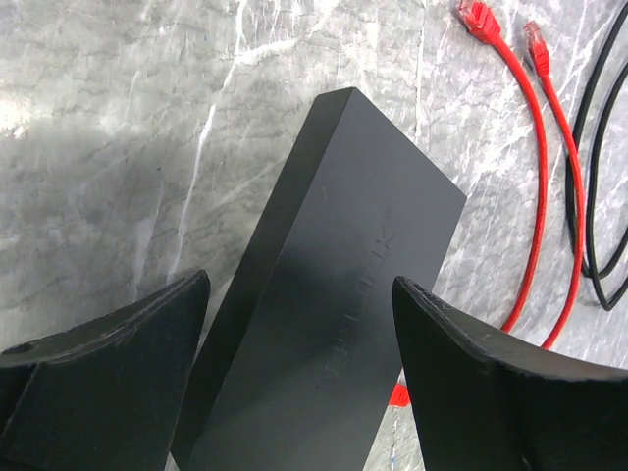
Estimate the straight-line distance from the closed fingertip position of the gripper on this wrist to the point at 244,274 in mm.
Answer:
23

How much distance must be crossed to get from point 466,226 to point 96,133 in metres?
0.223

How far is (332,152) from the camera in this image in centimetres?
15.1

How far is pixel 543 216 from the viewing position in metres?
0.320

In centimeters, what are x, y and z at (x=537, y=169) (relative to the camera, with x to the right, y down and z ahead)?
(18.4, -5.6, 31.1)

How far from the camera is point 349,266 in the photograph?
0.540 feet

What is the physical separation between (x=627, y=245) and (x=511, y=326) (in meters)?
0.296

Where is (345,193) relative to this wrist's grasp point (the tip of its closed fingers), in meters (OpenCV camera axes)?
(0.020, -0.036, 0.008)

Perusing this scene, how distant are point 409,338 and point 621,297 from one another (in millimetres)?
551

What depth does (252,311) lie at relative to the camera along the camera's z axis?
140 millimetres

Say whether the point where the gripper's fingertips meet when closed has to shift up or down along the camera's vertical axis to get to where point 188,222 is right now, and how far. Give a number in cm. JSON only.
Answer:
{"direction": "up", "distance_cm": 2.4}

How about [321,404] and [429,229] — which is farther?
[429,229]

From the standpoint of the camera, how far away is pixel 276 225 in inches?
6.01

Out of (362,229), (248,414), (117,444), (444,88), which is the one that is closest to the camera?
(117,444)

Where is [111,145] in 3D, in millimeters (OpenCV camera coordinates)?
(-67, -31, 127)

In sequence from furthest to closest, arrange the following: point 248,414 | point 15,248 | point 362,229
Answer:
point 362,229 > point 248,414 > point 15,248

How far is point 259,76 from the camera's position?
155mm

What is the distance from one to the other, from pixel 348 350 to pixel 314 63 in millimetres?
129

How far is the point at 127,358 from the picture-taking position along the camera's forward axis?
88 mm

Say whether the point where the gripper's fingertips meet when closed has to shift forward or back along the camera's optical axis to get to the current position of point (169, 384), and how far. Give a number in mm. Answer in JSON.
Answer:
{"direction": "back", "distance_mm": 35}

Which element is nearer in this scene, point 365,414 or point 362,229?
point 362,229

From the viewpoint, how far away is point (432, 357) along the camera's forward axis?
9.8 cm

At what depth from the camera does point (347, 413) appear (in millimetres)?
179

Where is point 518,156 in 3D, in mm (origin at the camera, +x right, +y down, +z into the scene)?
(157, -62, 290)

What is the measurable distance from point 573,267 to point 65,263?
431mm

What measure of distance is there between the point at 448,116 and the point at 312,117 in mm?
107

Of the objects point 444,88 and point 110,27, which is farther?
point 444,88
